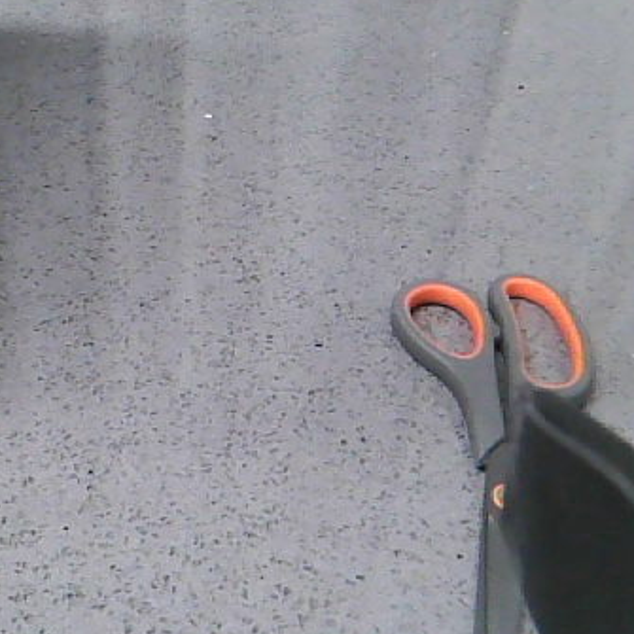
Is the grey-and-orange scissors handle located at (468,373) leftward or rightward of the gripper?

right

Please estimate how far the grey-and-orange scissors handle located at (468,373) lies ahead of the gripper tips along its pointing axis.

approximately 21.5 centimeters

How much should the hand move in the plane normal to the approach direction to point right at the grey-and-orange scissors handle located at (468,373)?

right 10.5 centimeters; down 11.5 centimeters

